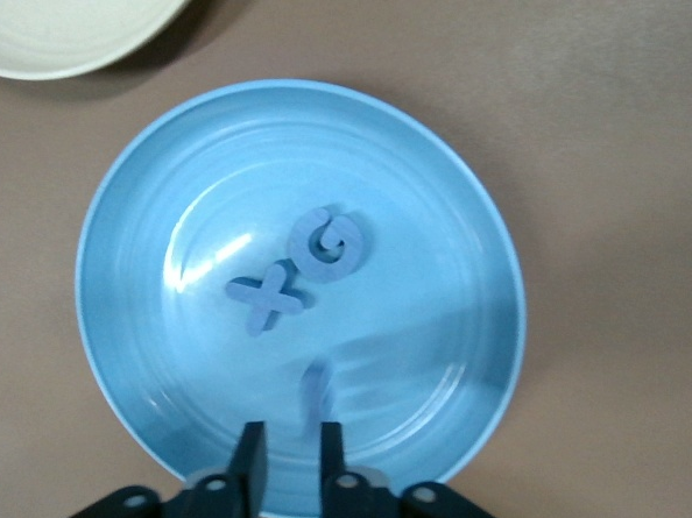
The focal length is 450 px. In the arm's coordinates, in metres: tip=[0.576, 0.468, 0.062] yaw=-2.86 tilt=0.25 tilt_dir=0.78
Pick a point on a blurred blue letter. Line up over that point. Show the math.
Blurred blue letter: at (315, 390)
Spot straight below the gripper: (322, 380)
Offset right in the image: about -0.004 m
Offset up in the image: about -0.005 m
Image right, in the arm's axes = (cos(yaw), sin(yaw)) = (cos(-2.86), sin(-2.86)) = (-0.961, -0.278)
Image up, in the arm's axes = (-sin(yaw), cos(yaw)) = (0.278, -0.961)
Move = offset right * image right + offset up * image up = -0.004 * (-0.961, -0.278) + (-0.005) * (0.278, -0.961) = (0.002, 0.006) m
New position = tip + move = (0.576, 0.468) + (0.002, 0.006) = (0.578, 0.474) m
Distance to move = sqrt(0.002^2 + 0.006^2) = 0.006 m
Lined up before moving (within 0.02 m)? 0.006 < 0.02, so yes
